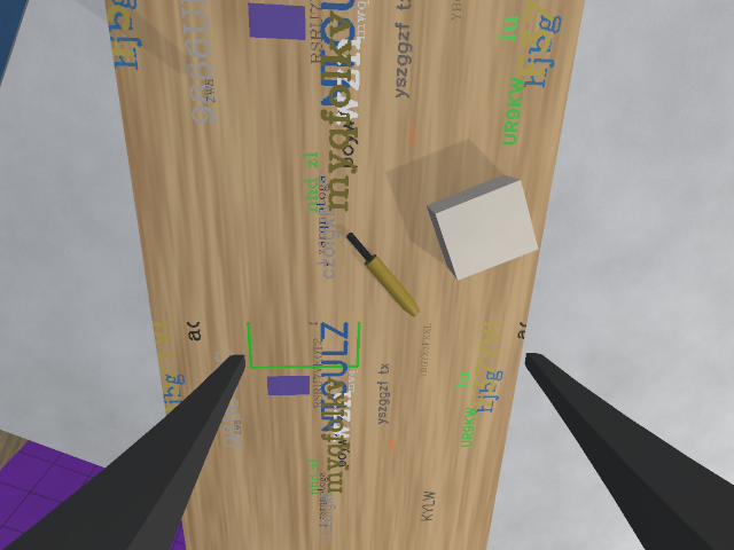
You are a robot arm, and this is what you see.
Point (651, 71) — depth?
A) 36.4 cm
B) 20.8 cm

B)

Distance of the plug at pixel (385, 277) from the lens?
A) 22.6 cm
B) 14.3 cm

A)

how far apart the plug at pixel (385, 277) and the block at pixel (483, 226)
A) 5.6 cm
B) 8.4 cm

A)

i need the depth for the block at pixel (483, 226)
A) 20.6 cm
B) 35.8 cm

A)

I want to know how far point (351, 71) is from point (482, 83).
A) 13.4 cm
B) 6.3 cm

B)

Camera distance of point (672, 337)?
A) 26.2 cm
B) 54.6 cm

A)

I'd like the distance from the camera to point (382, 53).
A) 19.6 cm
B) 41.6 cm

A)

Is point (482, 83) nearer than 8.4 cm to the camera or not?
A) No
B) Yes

A)

